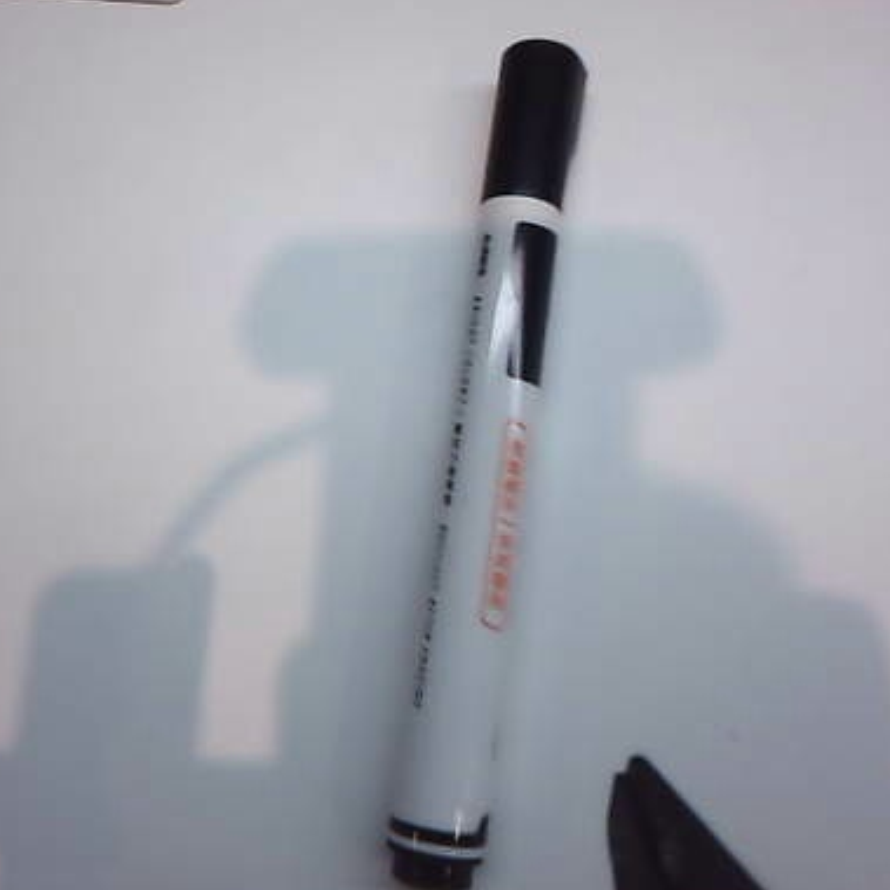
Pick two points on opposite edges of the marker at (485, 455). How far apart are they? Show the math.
Actual size: about 15.0 cm
Opposite edges: (430, 888), (539, 40)
Apparent size = sqrt((539 - 430)^2 + (888 - 40)^2) = 855 px
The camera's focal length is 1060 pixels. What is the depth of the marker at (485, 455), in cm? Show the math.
Distance from the camera = focal length * actual size / apparent size = 1060 * 15.0 / 855 = 18.6 cm
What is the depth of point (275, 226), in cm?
21.4
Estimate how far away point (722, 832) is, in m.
0.18
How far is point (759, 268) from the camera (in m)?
0.20
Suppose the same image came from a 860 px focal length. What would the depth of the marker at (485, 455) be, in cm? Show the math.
Distance from the camera = focal length * actual size / apparent size = 860 * 15.0 / 855 = 15.1 cm
